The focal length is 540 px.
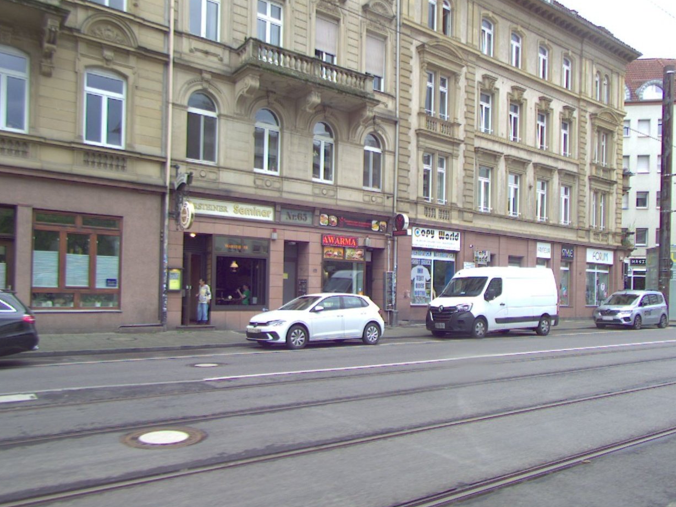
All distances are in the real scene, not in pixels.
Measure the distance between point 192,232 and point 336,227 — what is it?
5487 mm

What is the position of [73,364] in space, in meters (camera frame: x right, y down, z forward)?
(-4.76, 1.92, 9.59)

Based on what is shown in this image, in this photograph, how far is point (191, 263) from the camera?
1879 cm

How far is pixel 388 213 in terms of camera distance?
22.1m

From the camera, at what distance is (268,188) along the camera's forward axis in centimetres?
1898

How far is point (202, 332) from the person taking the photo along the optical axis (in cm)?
1585

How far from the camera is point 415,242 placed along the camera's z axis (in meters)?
23.2

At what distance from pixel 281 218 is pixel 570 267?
18612 mm

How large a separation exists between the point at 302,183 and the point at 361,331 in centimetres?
677

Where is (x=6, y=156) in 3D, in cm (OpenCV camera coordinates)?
(-867, -242, 1417)

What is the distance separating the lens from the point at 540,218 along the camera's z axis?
2870 cm

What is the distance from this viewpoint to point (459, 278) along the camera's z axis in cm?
2035

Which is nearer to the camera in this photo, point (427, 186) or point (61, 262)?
point (61, 262)

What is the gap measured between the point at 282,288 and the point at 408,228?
5825mm

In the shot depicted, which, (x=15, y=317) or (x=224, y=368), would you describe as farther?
(x=15, y=317)

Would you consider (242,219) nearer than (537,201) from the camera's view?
Yes

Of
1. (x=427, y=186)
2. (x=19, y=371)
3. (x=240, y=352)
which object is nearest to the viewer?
(x=19, y=371)

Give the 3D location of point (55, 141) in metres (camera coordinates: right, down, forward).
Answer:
(-7.81, -2.97, 15.01)

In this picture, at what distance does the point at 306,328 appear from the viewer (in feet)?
46.2

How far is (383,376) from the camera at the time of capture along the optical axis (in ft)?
27.9

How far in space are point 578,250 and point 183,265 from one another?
22.4 metres

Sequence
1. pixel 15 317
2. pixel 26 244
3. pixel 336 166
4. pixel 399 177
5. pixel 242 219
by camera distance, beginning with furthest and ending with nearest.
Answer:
pixel 399 177 → pixel 336 166 → pixel 242 219 → pixel 26 244 → pixel 15 317

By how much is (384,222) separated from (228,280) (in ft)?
22.1
